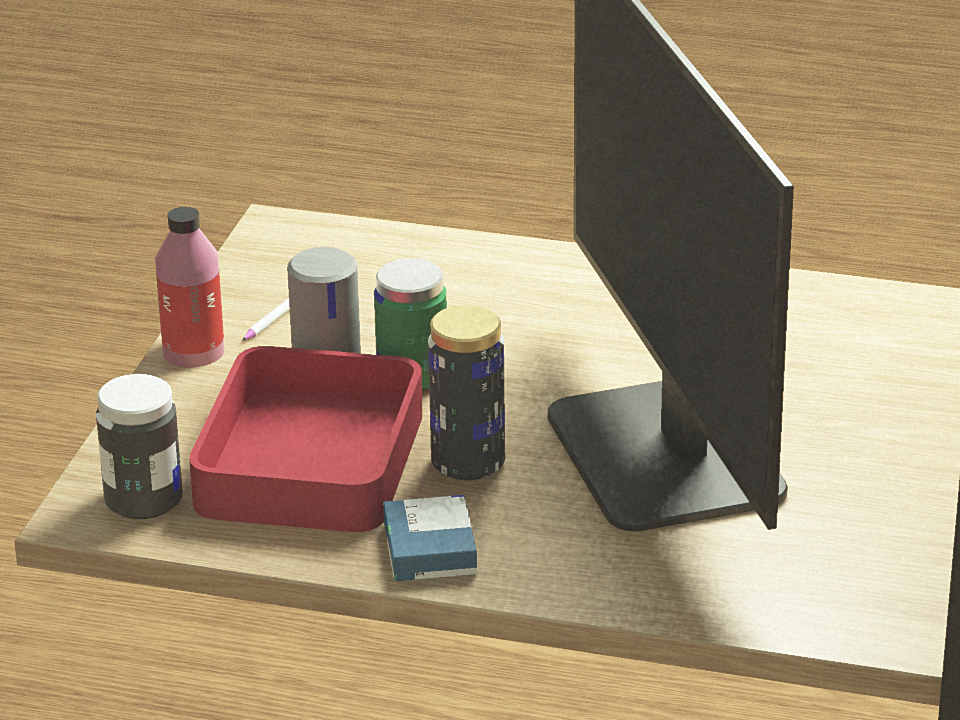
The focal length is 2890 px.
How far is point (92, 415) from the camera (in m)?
4.027
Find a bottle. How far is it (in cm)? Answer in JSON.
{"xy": [189, 293], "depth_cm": 275.1}
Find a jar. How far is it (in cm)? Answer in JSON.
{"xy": [407, 309], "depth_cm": 269.8}
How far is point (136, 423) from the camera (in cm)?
251.9
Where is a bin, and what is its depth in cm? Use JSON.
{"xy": [307, 438], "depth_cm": 267.8}
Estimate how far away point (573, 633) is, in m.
2.441
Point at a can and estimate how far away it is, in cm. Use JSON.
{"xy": [324, 300], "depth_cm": 270.4}
